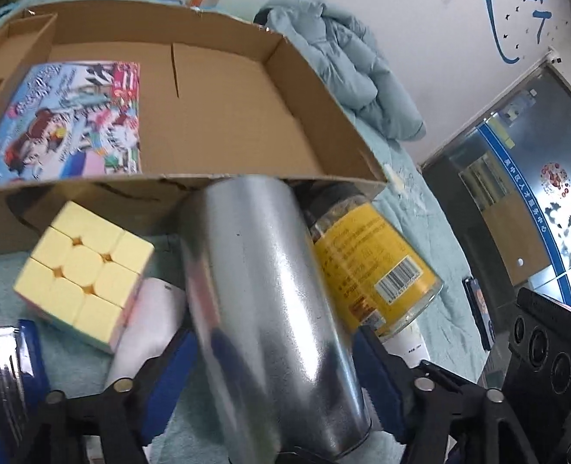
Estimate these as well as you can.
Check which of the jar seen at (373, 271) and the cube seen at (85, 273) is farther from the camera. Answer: jar
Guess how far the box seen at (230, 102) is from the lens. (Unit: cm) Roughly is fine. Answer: 31
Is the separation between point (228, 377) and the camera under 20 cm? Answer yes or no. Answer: yes
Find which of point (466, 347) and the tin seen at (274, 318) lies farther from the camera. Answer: point (466, 347)
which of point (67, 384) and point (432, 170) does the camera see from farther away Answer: point (432, 170)
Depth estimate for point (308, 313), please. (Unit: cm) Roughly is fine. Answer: 13
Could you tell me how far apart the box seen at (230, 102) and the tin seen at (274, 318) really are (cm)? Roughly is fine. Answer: 29
